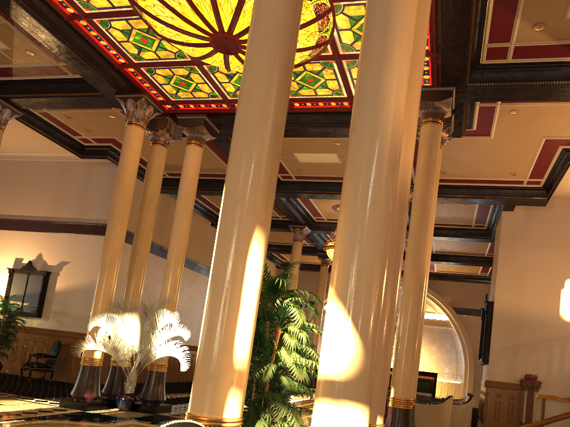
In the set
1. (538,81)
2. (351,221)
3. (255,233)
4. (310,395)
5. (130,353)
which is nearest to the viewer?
(351,221)

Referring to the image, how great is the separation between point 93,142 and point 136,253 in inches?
185

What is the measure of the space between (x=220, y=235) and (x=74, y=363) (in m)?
11.7

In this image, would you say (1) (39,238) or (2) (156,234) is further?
(2) (156,234)

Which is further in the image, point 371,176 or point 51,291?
point 51,291

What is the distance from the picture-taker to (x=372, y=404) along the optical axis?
135 inches

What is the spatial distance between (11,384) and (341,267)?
36.4 ft

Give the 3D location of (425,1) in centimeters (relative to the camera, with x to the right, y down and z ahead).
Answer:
(114, -173, 437)

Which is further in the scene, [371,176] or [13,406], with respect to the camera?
[13,406]

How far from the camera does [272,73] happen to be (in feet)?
11.7

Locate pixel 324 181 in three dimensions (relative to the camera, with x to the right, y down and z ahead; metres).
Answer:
(1.08, -0.85, 13.78)

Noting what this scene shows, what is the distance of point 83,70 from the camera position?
959 cm

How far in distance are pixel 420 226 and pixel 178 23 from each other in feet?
14.9

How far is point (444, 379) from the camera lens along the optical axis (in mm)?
22136

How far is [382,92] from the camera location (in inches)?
127

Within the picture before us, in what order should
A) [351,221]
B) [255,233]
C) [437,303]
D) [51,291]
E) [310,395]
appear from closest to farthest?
[351,221], [255,233], [310,395], [51,291], [437,303]

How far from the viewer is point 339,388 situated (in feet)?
8.92

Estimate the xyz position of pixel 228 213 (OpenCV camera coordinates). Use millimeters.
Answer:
(-367, 4, 3306)

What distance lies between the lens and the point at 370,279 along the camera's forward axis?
290 cm

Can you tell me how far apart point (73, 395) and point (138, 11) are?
6.28 metres

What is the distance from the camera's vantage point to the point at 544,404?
11.1 m

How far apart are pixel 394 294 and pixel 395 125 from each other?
128cm

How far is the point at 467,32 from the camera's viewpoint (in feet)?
22.8
